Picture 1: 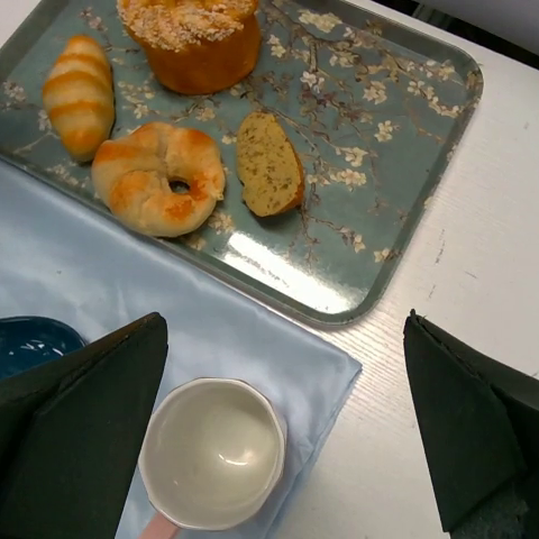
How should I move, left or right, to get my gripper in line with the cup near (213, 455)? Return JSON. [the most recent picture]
{"result": "left"}
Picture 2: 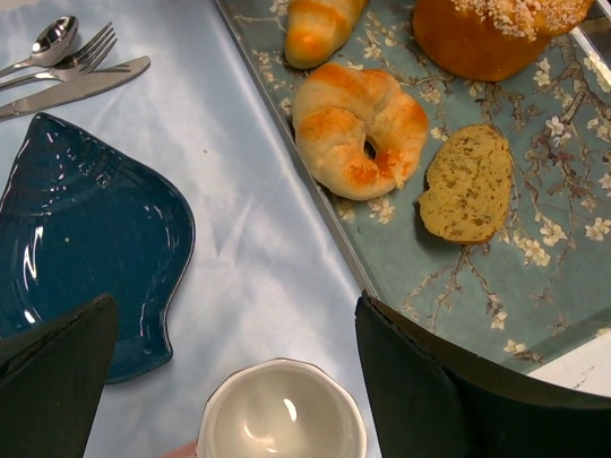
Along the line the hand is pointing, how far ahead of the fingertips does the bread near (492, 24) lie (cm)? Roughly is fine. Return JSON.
{"result_cm": 25}
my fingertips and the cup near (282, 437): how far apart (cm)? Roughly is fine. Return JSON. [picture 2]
{"result_cm": 20}
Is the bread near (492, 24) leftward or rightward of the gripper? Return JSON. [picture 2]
{"result": "right"}
